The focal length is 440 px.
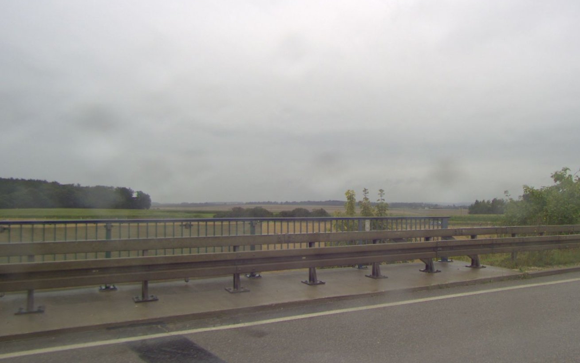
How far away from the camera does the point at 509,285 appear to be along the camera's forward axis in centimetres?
733

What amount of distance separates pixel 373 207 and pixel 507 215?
299 inches

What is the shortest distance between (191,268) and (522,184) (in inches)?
629

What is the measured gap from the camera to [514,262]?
9456mm

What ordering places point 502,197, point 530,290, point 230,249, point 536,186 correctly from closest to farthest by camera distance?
point 230,249 → point 530,290 → point 536,186 → point 502,197

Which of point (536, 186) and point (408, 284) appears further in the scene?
point (536, 186)

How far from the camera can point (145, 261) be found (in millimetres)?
5860

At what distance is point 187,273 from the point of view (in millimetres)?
6021

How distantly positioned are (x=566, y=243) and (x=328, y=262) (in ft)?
22.3

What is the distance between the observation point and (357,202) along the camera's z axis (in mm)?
14091

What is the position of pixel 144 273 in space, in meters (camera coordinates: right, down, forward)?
(-1.88, 1.15, 5.74)

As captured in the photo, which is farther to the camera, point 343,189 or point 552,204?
point 552,204

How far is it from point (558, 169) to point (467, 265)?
1242 cm

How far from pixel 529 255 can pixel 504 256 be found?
539mm

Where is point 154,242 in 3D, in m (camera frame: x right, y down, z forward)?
(-1.87, 0.81, 6.13)

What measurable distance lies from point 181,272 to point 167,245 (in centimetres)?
44

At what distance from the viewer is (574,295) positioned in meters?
6.70

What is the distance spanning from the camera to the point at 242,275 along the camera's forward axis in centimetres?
745

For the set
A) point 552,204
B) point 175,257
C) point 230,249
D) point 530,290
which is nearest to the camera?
point 175,257

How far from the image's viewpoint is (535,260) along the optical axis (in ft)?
31.5

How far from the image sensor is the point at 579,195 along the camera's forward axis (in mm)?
16922

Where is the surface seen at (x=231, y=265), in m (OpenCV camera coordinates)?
(-0.84, 1.19, 6.40)

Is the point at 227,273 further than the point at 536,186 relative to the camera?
No
